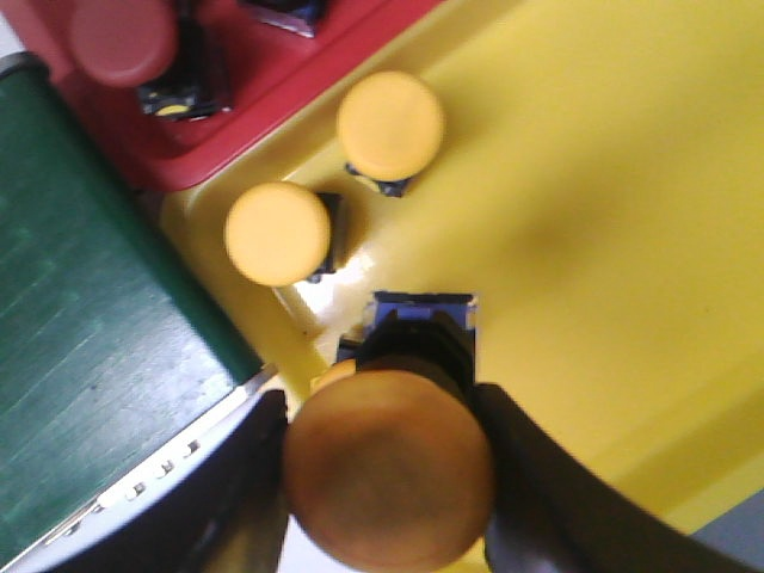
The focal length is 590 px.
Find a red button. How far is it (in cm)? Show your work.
Position in the image: (121, 37)
Opposite edges: (69, 44), (178, 44)
Apparent span = 178 − 69 = 109 px
True span ≈ 3.9 cm
Depth = focal length × true span / apparent span = 590 × 3.9 / 109 = 21.1 cm
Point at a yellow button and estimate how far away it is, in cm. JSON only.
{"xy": [388, 468], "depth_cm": 9.0}
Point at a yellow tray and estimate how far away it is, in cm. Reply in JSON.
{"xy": [596, 238], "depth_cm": 28.2}
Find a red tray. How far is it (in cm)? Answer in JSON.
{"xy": [275, 88], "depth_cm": 28.4}
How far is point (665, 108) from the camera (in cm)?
27.5
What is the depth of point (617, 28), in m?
0.274
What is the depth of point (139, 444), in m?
0.230
